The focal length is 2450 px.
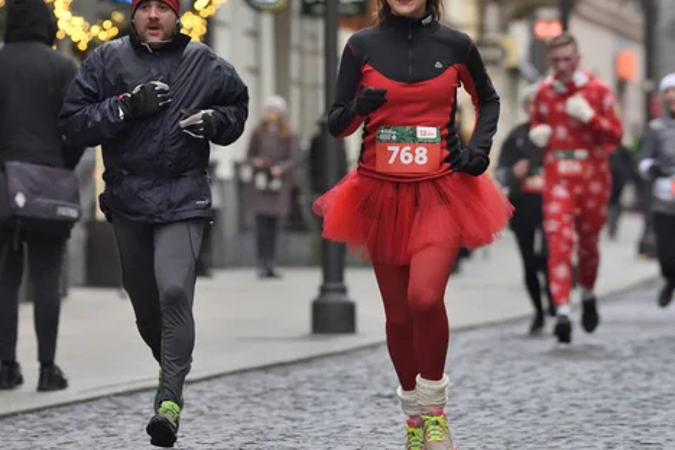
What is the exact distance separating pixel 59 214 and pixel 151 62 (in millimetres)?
2257

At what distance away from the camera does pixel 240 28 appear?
96.4 feet

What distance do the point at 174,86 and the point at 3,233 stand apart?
2.58m

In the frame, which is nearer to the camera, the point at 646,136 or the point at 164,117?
the point at 164,117

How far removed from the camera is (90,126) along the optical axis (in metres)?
8.98

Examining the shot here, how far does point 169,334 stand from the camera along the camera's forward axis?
8937 mm

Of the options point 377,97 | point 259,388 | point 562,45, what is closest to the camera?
point 377,97

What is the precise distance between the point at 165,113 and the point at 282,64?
22.2 meters

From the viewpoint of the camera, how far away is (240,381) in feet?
40.7

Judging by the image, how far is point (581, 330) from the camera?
16.6 m

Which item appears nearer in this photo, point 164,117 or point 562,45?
point 164,117

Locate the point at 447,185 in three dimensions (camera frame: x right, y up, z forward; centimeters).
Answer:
(39, 14, 867)

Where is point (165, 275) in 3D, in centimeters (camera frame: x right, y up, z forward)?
(-63, -19, 897)

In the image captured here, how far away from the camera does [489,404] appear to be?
11183 mm

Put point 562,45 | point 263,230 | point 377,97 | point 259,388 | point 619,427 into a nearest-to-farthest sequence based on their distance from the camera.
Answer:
point 377,97 < point 619,427 < point 259,388 < point 562,45 < point 263,230

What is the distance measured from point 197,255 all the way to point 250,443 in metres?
0.84

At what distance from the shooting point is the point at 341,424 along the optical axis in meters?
10.2

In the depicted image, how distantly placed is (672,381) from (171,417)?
4.32m

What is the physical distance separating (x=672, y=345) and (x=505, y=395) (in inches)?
153

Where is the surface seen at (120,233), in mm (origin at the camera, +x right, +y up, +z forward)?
(-807, -32, 9120)

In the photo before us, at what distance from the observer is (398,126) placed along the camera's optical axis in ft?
28.2

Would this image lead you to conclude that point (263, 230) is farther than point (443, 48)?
Yes

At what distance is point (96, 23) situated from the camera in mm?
23206
